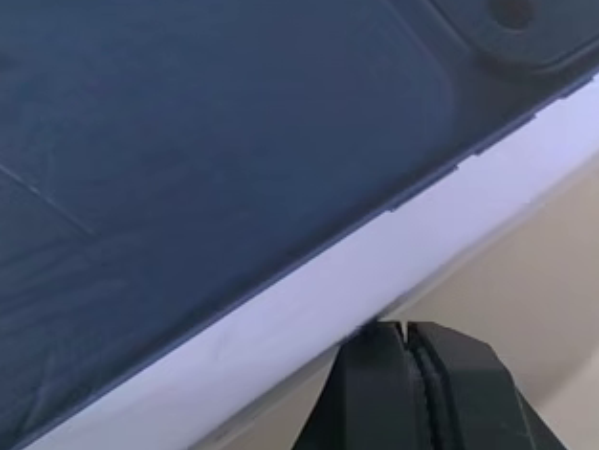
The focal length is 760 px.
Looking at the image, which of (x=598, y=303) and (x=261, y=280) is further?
(x=598, y=303)

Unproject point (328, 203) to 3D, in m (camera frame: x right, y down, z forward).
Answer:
(0.004, -0.003, 0.094)

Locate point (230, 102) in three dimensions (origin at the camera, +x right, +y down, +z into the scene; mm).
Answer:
(-9, -15, 98)

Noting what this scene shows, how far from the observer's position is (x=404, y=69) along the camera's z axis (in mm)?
104

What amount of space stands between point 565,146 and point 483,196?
0.050ft

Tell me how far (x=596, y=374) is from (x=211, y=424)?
78 mm

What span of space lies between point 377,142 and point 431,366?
33 millimetres

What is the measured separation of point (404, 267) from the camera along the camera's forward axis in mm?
88

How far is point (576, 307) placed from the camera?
5.15 inches

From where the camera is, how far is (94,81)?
96 millimetres

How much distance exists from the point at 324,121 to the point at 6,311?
0.146ft

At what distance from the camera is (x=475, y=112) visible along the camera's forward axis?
103mm

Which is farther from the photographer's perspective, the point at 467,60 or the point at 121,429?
the point at 467,60

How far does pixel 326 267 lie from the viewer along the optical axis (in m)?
0.087

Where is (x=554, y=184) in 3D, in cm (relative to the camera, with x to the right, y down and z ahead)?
(3.3, -0.5, 9.7)

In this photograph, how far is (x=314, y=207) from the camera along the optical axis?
3.69 inches

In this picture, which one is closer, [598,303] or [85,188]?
[85,188]

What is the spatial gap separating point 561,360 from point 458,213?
0.049 meters

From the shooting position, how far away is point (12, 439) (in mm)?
78

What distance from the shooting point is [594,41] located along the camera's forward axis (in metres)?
0.109

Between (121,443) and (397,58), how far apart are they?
0.061 meters
